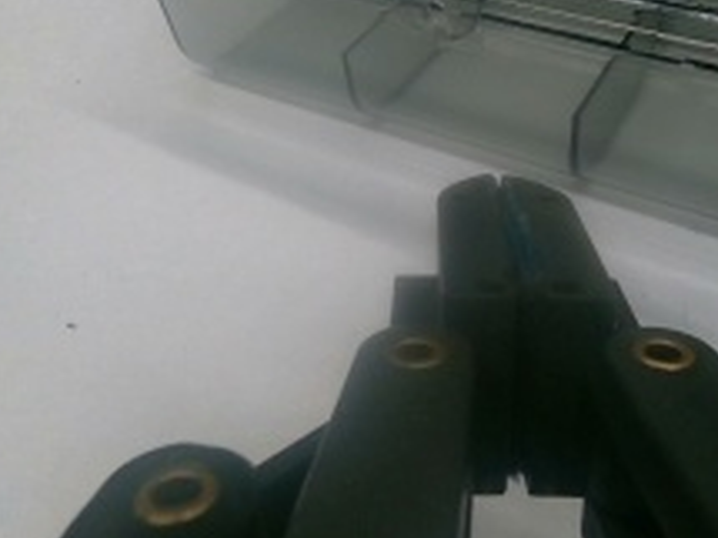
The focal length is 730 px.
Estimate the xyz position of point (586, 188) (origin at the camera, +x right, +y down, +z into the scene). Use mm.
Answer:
(54, -19, 167)

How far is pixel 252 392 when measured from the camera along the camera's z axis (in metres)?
0.147

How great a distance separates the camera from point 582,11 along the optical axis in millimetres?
129

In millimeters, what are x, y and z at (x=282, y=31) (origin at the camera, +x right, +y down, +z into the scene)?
(-19, -59, 181)

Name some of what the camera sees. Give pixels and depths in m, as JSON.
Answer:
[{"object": "box", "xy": [602, 35], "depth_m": 0.129}]

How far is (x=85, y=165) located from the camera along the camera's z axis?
0.656 ft

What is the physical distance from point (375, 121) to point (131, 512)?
0.149m

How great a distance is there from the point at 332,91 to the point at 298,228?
41 mm

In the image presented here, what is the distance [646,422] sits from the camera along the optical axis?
0.199ft

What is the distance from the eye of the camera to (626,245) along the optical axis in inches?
6.10

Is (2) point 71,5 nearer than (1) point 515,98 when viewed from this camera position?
No

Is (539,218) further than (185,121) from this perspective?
No

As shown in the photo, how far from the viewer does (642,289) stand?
5.79 inches

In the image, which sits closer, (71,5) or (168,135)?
(168,135)

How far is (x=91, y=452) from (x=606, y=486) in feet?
0.343

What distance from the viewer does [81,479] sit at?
141mm

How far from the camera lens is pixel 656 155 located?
5.62 inches

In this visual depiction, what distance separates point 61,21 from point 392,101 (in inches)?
5.53
